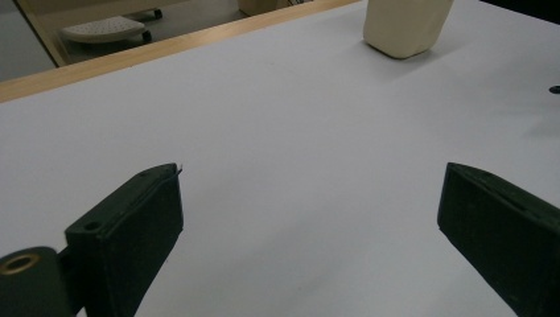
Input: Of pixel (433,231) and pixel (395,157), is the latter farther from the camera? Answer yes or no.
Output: yes
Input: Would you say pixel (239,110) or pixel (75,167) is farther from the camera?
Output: pixel (239,110)
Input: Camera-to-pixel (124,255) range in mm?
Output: 65
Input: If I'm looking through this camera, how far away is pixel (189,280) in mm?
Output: 184
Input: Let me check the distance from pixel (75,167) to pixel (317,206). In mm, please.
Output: 213
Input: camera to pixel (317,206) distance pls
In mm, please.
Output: 223
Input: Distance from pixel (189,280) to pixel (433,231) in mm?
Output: 174
